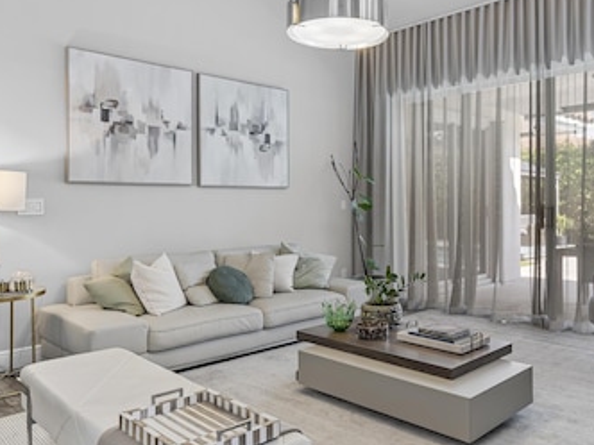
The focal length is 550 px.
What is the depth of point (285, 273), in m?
5.148
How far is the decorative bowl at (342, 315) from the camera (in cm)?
359.4
